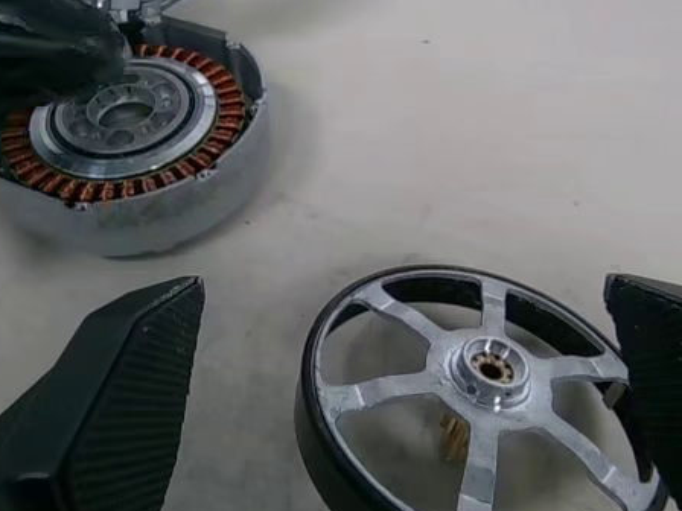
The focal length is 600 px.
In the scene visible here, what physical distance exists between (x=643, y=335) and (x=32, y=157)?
0.165m

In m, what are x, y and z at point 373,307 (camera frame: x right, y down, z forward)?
(0.008, 0.013, 0.146)

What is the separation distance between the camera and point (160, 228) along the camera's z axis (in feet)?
0.557

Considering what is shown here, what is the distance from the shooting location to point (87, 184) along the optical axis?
0.556 feet

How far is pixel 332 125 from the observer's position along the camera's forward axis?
0.216m

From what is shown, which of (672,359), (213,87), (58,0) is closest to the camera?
(672,359)

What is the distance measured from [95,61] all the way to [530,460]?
15.0cm

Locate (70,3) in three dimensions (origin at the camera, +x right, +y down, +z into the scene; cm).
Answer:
(-7.2, -6.8, 15.7)

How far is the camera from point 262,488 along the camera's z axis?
13.9cm

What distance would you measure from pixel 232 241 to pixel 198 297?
8.4cm

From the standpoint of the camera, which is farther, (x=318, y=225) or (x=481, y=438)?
(x=318, y=225)

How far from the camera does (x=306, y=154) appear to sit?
207mm

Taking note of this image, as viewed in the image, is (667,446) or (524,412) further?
(524,412)

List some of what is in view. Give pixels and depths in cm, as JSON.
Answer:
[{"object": "motor housing", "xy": [128, 152], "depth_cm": 17.6}, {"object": "spoked rotor", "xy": [480, 417], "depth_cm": 12.7}]

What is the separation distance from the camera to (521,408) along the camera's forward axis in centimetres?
13.0

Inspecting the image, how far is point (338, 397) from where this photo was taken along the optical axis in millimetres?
126

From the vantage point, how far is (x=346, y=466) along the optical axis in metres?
0.117
